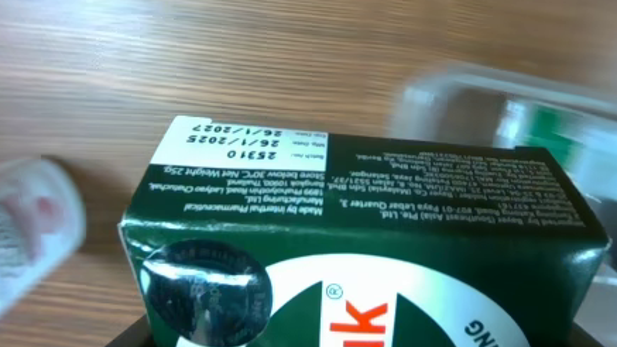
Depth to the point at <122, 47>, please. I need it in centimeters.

Approx. 27 cm.

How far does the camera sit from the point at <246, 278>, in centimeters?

Approx. 6 cm.

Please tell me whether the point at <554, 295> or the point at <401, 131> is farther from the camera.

The point at <401, 131>.

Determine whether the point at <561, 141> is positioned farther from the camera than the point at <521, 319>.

Yes.

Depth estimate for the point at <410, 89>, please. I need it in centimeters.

Approx. 27 cm.

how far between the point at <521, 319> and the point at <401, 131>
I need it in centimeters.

Approx. 22 cm.

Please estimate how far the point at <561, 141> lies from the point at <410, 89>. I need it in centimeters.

Approx. 9 cm.

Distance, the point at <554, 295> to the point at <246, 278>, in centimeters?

Approx. 4 cm.

